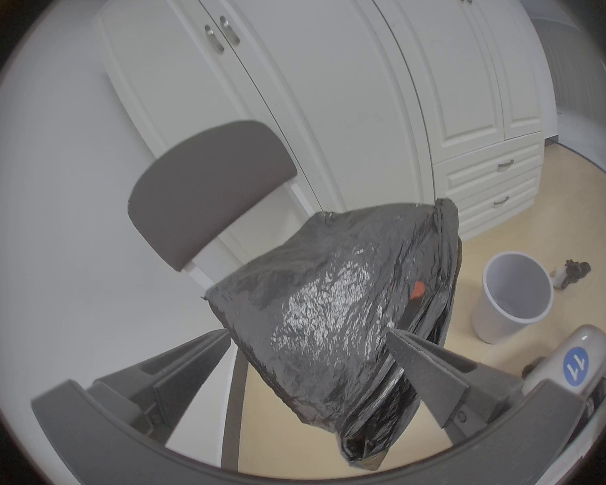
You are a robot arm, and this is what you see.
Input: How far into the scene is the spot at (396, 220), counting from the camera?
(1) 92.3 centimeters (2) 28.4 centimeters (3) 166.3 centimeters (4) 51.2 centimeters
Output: 2
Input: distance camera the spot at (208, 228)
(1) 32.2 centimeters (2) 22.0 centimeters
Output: 1
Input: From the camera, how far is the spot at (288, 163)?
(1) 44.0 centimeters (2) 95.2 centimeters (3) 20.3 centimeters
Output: 1
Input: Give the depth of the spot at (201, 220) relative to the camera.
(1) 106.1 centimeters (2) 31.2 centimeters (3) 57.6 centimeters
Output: 2
